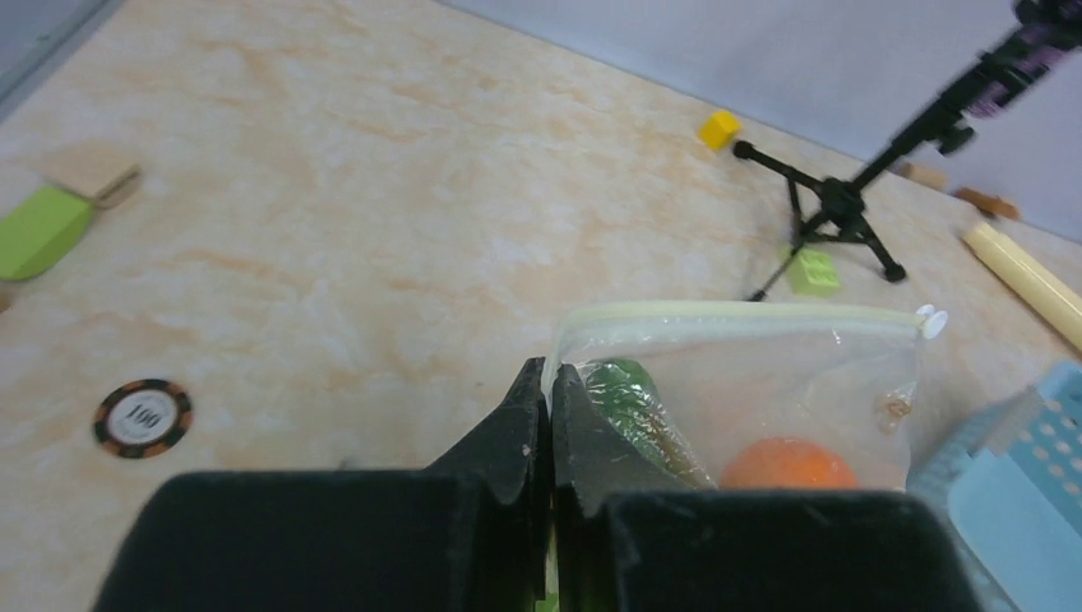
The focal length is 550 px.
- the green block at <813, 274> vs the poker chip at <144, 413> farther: the green block
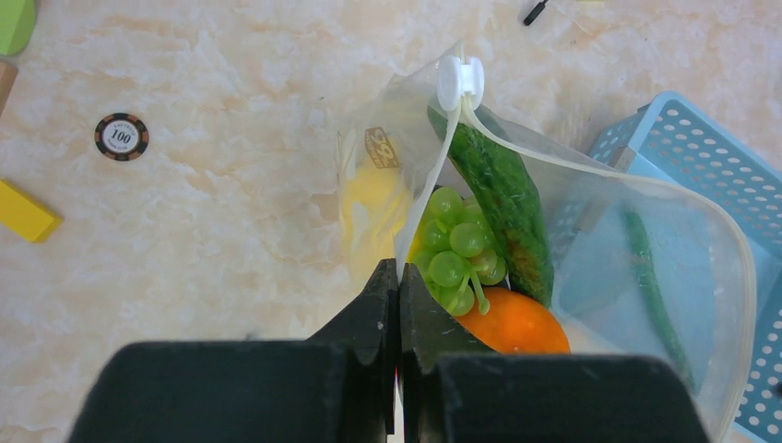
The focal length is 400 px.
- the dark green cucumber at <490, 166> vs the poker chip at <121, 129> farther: the poker chip
